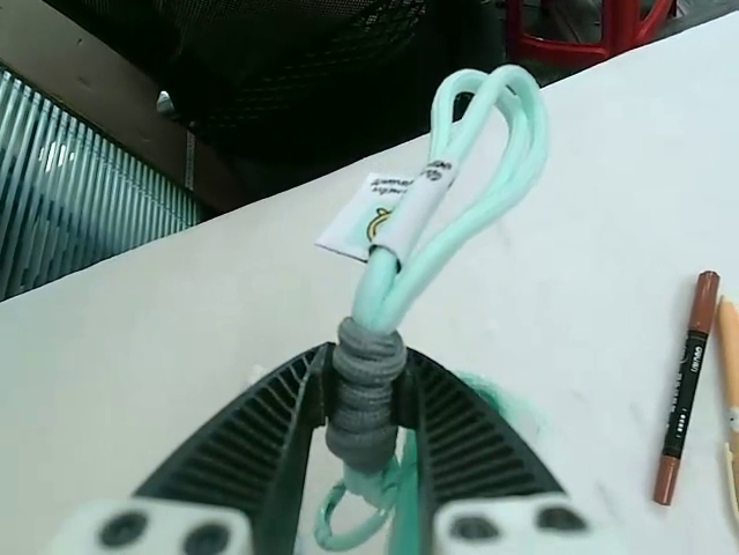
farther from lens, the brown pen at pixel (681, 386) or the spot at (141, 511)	The brown pen at pixel (681, 386)
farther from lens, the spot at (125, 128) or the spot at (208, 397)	The spot at (125, 128)
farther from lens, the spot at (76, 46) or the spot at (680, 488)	The spot at (76, 46)
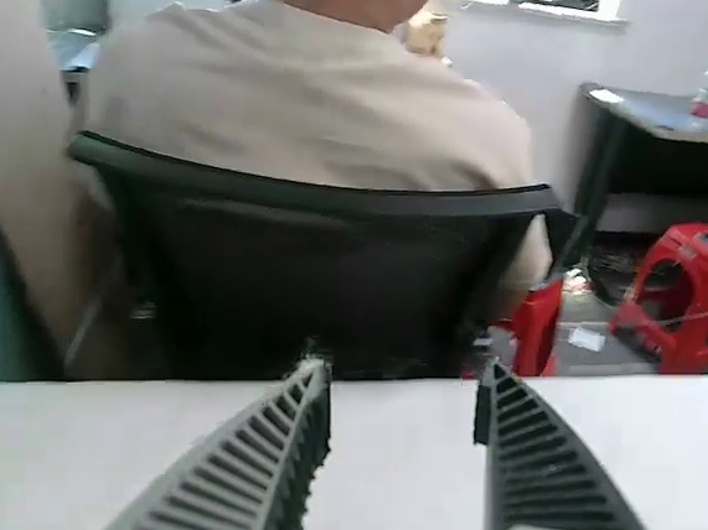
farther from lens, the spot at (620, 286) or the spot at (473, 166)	The spot at (620, 286)
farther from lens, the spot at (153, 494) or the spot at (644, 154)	The spot at (644, 154)
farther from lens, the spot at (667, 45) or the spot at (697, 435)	The spot at (667, 45)
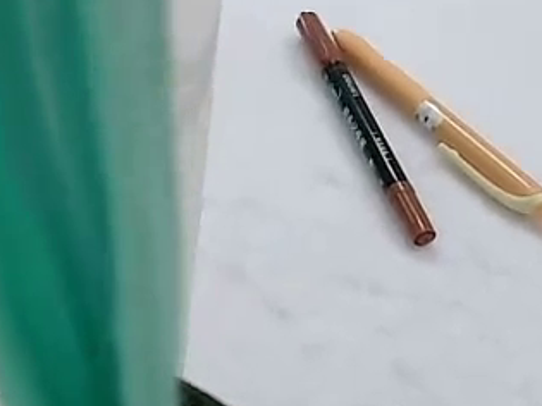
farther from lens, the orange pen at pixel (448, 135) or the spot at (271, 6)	The spot at (271, 6)
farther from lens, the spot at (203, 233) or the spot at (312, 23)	The spot at (312, 23)
